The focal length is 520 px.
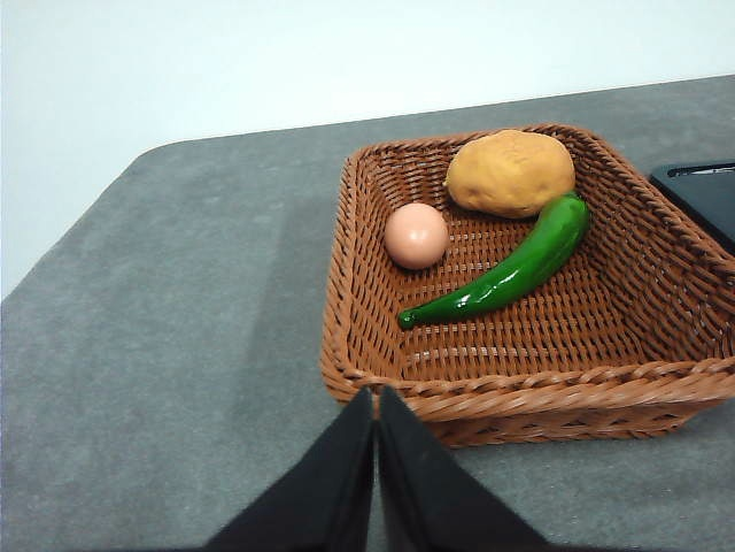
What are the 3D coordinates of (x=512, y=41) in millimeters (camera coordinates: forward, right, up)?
(662, 173, 296)

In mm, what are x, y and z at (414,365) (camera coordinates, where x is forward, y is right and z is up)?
(286, 21, -49)

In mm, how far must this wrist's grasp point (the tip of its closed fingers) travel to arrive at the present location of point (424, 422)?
105

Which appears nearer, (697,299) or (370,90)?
(697,299)

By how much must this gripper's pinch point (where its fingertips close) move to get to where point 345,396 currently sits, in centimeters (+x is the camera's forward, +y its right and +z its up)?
(8.2, -1.3, -1.7)

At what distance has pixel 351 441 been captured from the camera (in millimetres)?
95

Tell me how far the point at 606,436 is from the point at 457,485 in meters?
0.193

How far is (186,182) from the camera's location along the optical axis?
1.914 ft

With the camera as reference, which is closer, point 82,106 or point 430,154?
point 430,154

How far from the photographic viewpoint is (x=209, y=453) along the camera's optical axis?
26.3 cm

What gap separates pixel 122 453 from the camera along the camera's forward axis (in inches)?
10.57

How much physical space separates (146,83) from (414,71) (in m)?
0.338

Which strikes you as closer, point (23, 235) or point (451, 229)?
point (451, 229)

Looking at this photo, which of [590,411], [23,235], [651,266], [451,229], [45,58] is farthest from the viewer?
[23,235]

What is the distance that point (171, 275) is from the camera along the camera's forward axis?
16.20 inches

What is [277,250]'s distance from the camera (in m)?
0.428

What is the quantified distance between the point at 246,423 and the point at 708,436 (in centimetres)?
22.4

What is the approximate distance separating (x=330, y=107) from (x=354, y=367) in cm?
54.4

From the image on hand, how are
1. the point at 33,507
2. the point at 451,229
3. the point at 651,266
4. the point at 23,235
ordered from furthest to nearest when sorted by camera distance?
the point at 23,235 > the point at 451,229 > the point at 651,266 > the point at 33,507

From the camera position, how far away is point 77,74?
2.121ft

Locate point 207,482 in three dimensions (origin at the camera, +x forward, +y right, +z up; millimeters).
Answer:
(248, -80, -98)

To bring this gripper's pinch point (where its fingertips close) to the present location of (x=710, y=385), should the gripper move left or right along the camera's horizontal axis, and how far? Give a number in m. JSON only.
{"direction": "right", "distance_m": 0.120}

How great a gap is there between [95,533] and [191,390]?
87 mm

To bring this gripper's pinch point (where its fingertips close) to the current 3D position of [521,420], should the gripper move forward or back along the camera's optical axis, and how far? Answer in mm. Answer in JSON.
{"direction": "forward", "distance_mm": 102}

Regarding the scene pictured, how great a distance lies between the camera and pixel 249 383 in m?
0.302

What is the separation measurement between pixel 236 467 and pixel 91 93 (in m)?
0.594

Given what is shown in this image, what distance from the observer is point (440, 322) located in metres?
0.308
